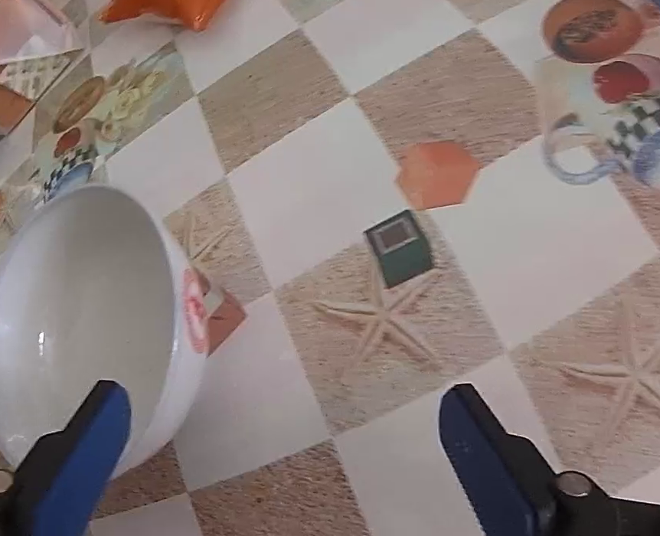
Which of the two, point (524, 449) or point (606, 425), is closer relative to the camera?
point (524, 449)

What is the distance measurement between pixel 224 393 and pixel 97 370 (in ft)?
0.18

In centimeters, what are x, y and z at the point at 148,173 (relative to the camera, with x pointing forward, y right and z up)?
(22.9, -9.4, 4.9)

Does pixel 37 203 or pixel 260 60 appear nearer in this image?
pixel 260 60

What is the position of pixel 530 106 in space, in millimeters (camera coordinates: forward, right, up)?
(167, 81, 63)

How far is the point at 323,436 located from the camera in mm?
160

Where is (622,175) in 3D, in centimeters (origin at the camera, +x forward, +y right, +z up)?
(14.7, 10.8, 3.3)

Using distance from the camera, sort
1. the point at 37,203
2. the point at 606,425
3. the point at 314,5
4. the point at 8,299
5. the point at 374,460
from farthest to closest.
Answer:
the point at 37,203 > the point at 314,5 > the point at 8,299 > the point at 374,460 > the point at 606,425

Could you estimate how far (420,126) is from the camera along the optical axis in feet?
0.59

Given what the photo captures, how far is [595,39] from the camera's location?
6.42 inches

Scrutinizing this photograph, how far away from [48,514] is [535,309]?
14.7 cm

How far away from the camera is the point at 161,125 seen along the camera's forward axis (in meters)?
0.24

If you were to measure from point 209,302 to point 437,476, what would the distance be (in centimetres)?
11.4

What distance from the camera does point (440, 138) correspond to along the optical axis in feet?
0.58

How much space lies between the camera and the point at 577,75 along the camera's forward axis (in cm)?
16.3

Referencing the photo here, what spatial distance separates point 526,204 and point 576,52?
0.08 metres

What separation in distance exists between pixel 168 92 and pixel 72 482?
8.94 inches

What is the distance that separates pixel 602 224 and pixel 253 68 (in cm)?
17.9

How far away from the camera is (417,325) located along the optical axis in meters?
0.16

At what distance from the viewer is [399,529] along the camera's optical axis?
141 mm

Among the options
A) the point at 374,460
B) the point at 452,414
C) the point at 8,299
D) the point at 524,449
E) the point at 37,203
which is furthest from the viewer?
the point at 37,203

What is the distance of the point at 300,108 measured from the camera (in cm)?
20.5

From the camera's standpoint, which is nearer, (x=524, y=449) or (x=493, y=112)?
(x=524, y=449)
